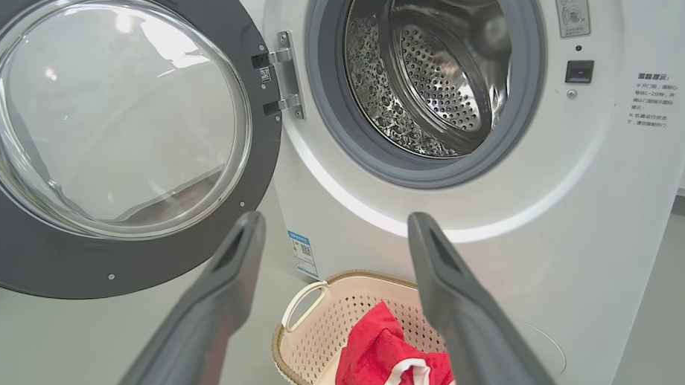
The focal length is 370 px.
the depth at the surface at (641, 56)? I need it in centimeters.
32 centimeters
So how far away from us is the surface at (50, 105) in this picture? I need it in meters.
0.37 meters
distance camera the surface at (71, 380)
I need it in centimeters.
66 centimeters
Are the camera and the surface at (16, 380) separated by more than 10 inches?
yes
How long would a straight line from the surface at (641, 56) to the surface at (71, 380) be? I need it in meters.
1.00 meters
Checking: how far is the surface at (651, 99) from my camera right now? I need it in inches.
13 inches
